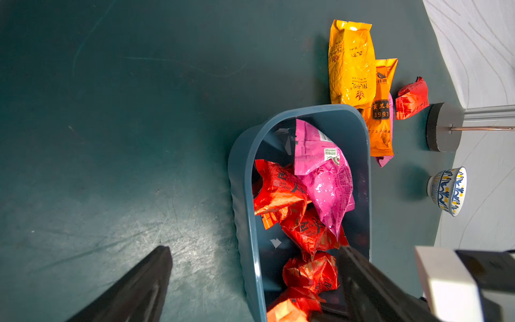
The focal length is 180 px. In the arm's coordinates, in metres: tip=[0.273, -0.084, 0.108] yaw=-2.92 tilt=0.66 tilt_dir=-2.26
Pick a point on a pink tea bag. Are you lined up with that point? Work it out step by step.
Pink tea bag: at (322, 170)
Going straight down, the gripper lands at: (204, 203)
Offset right in the picture ≈ 0.103 m
Offset up in the picture ≈ 0.031 m
Picture right, in the arm's axes = (cos(yaw), sin(yaw)) = (cos(-2.92), sin(-2.92)) = (-0.976, -0.220)
Picture up, in the arm's axes = (-sin(yaw), cos(yaw)) = (0.220, -0.976)
Move = offset right × picture right + offset up × picture up = 0.103 × (-0.976, -0.220) + 0.031 × (0.220, -0.976) = (-0.094, -0.053) m
Target = tip + move = (0.273, -0.084) + (-0.094, -0.053) = (0.179, -0.137) m
Length of the move = √((-0.094)² + (-0.053)²) = 0.108 m
Lined up (within 0.02 m)? 0.108 ≥ 0.02, so no
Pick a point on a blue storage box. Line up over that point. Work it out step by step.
Blue storage box: at (337, 119)
Going straight down, the gripper lands at: (204, 203)
Offset right in the picture ≈ 0.131 m
Offset up in the picture ≈ 0.080 m
Picture right, in the arm's axes = (cos(yaw), sin(yaw)) = (cos(-2.92), sin(-2.92)) = (-0.976, -0.220)
Picture up, in the arm's axes = (-sin(yaw), cos(yaw)) = (0.220, -0.976)
Move = offset right × picture right + offset up × picture up = 0.131 × (-0.976, -0.220) + 0.080 × (0.220, -0.976) = (-0.110, -0.107) m
Target = tip + move = (0.273, -0.084) + (-0.110, -0.107) = (0.163, -0.191) m
Length of the move = √((-0.110)² + (-0.107)²) = 0.153 m
Lined up before moving (within 0.02 m)? 0.153 ≥ 0.02, so no
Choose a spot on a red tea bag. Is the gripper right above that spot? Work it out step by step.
Red tea bag: at (412, 101)
Going straight down, the gripper lands at: (204, 203)
Offset right in the picture ≈ 0.374 m
Offset up in the picture ≈ 0.126 m
Picture right, in the arm's axes = (cos(yaw), sin(yaw)) = (cos(-2.92), sin(-2.92)) = (-0.976, -0.220)
Picture up, in the arm's axes = (-sin(yaw), cos(yaw)) = (0.220, -0.976)
Move = offset right × picture right + offset up × picture up = 0.374 × (-0.976, -0.220) + 0.126 × (0.220, -0.976) = (-0.337, -0.205) m
Target = tip + move = (0.273, -0.084) + (-0.337, -0.205) = (-0.064, -0.289) m
Length of the move = √((-0.337)² + (-0.205)²) = 0.394 m
Lined up (within 0.02 m)? 0.394 ≥ 0.02, so no
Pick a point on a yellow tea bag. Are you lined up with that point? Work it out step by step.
Yellow tea bag: at (351, 47)
Going straight down, the gripper lands at: (204, 203)
Offset right in the picture ≈ 0.177 m
Offset up in the picture ≈ 0.167 m
Picture right, in the arm's axes = (cos(yaw), sin(yaw)) = (cos(-2.92), sin(-2.92)) = (-0.976, -0.220)
Picture up, in the arm's axes = (-sin(yaw), cos(yaw)) = (0.220, -0.976)
Move = offset right × picture right + offset up × picture up = 0.177 × (-0.976, -0.220) + 0.167 × (0.220, -0.976) = (-0.136, -0.202) m
Target = tip + move = (0.273, -0.084) + (-0.136, -0.202) = (0.137, -0.286) m
Length of the move = √((-0.136)² + (-0.202)²) = 0.244 m
Lined up (within 0.02 m)? 0.244 ≥ 0.02, so no
